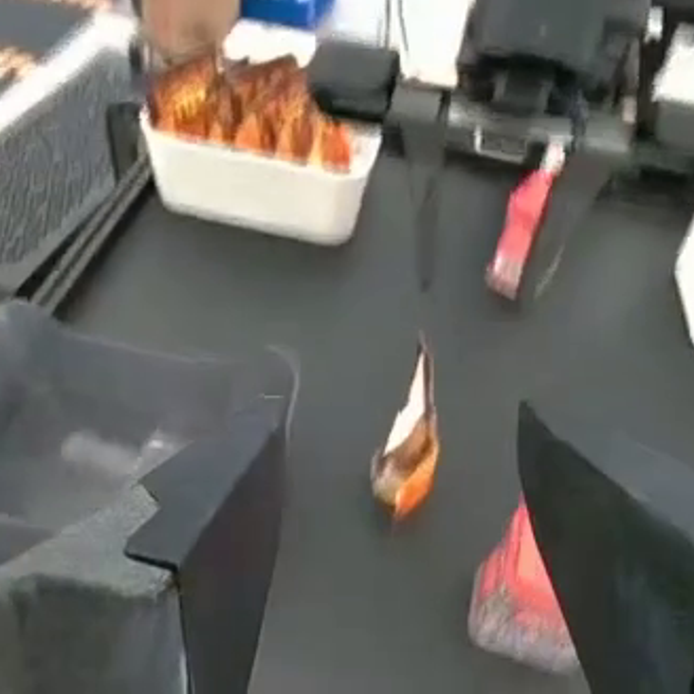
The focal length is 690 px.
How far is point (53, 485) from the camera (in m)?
0.433
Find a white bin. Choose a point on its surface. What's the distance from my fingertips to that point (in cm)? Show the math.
Where the fingertips would meet: pixel (401, 440), depth ≈ 11.0 cm
White bin: pixel (259, 174), depth ≈ 55.5 cm
Forward = object depth − fingertip depth = 55.5 − 11.0 = 44.5 cm
Right of the fingertips ≈ -7.4 cm
Down from the fingertips ≈ -13.7 cm
Straight-line distance = √(forward² + right² + down²) = √(44.5² + (-7.4)² + (-13.7)²) = 47.1 cm
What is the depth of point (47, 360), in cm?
44.9
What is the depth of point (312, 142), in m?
0.568
